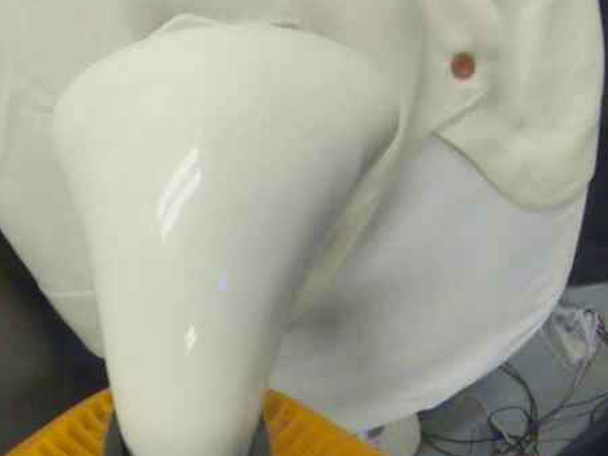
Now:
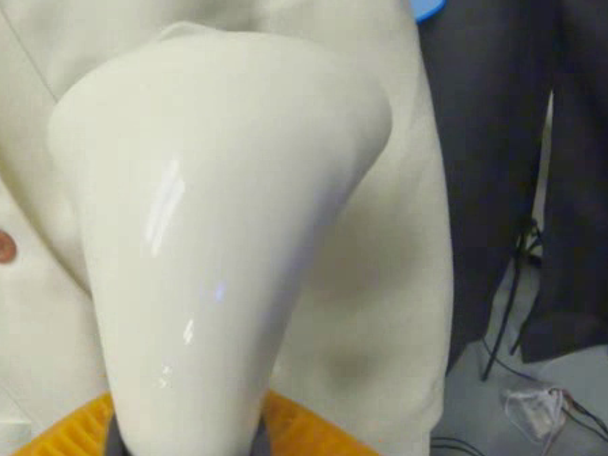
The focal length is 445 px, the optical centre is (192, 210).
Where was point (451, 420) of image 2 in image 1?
hidden
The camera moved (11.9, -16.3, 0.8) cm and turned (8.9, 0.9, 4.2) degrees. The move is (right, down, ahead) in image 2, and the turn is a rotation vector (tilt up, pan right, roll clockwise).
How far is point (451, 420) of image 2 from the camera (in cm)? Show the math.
Match in image 1: hidden, so can't triangulate
Depth ≈ 87.7 cm
